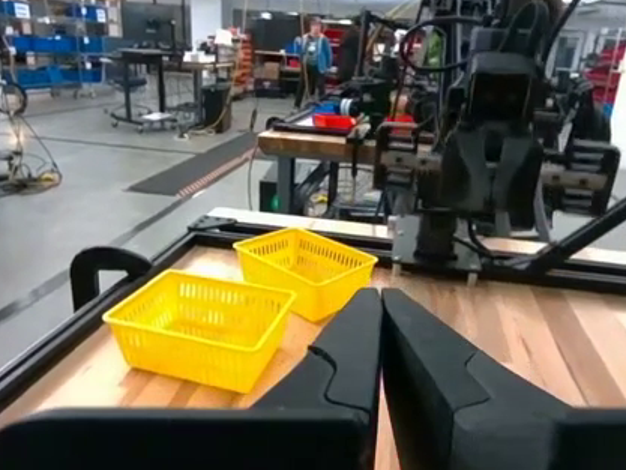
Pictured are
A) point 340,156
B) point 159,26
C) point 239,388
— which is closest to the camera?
point 239,388

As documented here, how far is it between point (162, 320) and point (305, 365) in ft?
1.633

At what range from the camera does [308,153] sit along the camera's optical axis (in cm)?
173.5

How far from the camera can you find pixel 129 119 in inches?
219.53

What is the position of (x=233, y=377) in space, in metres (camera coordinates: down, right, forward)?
(0.130, -0.072, 0.451)

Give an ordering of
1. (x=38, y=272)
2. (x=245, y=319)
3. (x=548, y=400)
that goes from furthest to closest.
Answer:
(x=38, y=272) → (x=245, y=319) → (x=548, y=400)

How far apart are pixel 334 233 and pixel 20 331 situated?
69.28 inches

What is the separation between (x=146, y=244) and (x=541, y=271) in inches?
99.99

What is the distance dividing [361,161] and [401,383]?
165.9 cm

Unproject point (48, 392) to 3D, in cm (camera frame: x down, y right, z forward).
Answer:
(14.0, -23.5, 44.7)

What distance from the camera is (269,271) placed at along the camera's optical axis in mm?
583

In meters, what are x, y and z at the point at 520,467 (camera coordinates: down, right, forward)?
(0.021, 0.019, 0.044)

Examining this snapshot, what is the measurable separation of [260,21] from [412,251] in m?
4.882

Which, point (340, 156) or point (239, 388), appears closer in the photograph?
point (239, 388)

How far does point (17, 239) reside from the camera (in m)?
2.862

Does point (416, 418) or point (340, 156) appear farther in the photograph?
point (340, 156)

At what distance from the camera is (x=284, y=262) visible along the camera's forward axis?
680 millimetres

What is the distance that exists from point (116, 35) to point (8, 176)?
2380mm

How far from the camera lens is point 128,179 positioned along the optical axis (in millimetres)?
3963

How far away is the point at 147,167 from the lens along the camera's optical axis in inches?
168.22

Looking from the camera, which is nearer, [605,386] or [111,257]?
[605,386]

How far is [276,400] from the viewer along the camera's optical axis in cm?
5.9

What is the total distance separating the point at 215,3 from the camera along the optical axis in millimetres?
5150
